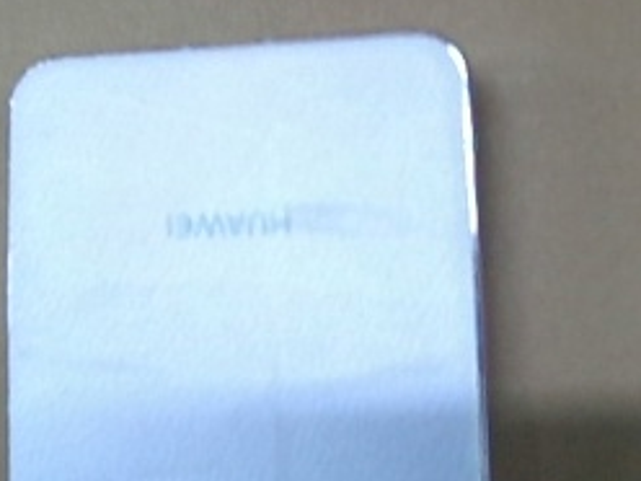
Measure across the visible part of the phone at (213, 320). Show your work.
Real span ≈ 7.5 cm
Edges: (9, 320), (482, 320)
Span in the image = 482 − 9 = 473 px
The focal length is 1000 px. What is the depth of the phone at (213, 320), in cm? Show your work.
Distance = focal length × real span / span in the image = 1000 × 7.5 / 473 = 15.9 cm
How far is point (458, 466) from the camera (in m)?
0.149
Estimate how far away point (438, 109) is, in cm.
15.5
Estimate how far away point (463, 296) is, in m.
0.151
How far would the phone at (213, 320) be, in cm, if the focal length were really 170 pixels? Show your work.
Distance = focal length × real span / span in the image = 170 × 7.5 / 473 = 2.7 cm
